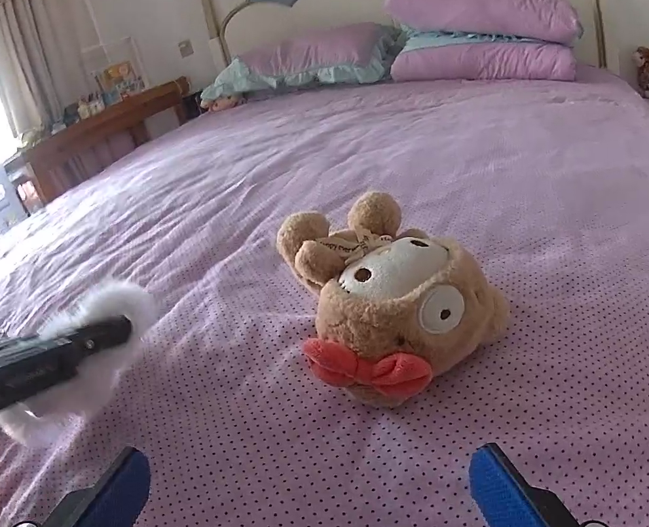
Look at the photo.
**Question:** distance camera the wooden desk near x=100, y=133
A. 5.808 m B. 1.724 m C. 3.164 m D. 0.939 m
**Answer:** B. 1.724 m

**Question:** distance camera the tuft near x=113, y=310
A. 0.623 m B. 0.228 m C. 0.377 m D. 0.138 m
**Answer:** B. 0.228 m

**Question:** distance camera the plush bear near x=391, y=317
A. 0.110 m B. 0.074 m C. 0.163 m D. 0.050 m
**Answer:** C. 0.163 m

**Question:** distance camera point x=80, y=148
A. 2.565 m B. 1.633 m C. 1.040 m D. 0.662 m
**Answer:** B. 1.633 m

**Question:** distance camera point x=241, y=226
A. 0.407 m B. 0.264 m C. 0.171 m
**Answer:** A. 0.407 m

